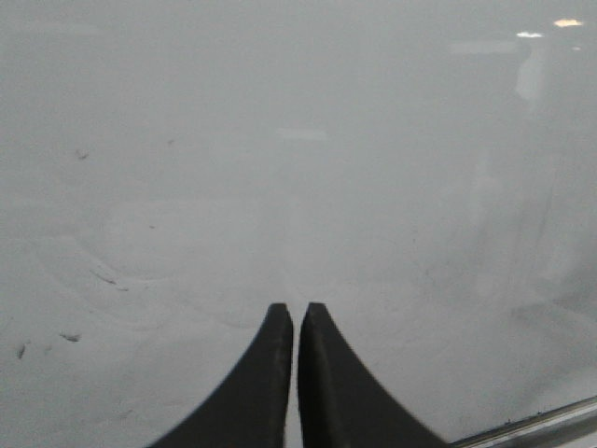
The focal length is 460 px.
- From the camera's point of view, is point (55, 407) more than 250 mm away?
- no
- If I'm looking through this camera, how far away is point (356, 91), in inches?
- approx. 8.2 in
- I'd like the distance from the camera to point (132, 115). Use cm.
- approx. 17.2 cm
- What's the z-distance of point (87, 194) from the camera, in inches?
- approx. 6.8 in
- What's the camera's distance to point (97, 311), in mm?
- approx. 186 mm
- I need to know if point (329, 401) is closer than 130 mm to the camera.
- yes
